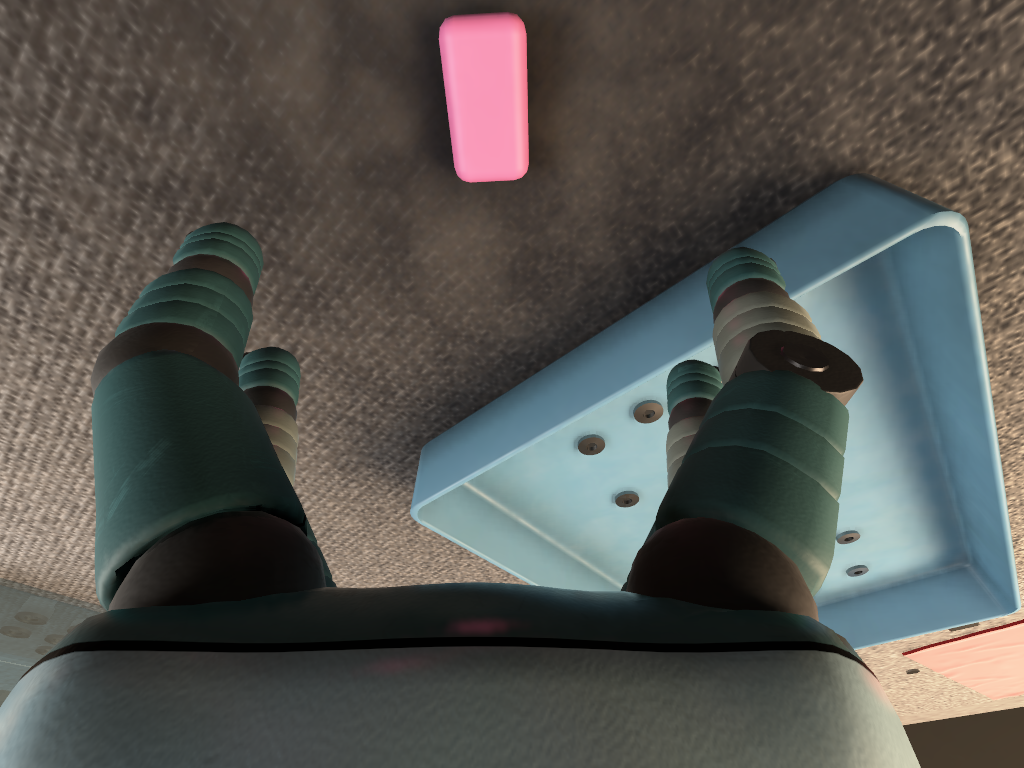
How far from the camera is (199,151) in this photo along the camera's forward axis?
0.239 m

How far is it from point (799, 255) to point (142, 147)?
14.28 inches

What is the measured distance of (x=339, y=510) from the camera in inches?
18.25

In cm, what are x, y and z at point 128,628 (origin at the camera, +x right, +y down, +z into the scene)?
(-2.9, 1.9, 3.3)

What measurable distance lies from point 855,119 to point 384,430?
15.02 inches

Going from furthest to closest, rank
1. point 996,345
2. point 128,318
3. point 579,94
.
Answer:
point 996,345
point 579,94
point 128,318

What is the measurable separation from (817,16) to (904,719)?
1.618m

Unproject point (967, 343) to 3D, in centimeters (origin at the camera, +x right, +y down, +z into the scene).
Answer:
(26.5, -2.4, 25.2)

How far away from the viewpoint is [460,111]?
210 mm

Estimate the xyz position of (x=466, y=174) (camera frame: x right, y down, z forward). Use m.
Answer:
(-0.024, -0.111, 0.229)

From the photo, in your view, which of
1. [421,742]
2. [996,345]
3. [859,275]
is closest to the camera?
[421,742]

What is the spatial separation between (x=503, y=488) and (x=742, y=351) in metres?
0.369

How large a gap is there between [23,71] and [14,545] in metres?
0.552

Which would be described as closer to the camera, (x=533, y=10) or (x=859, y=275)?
(x=533, y=10)

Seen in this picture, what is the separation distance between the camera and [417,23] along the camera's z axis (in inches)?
8.07

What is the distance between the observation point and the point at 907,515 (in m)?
0.474

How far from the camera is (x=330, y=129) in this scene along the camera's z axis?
0.233m

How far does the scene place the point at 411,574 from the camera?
559 millimetres

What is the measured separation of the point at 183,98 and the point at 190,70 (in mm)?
15

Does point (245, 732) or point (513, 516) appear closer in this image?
point (245, 732)

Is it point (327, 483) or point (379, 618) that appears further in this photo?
point (327, 483)

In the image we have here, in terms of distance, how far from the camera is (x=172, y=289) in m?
0.079

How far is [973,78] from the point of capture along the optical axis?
0.731 ft
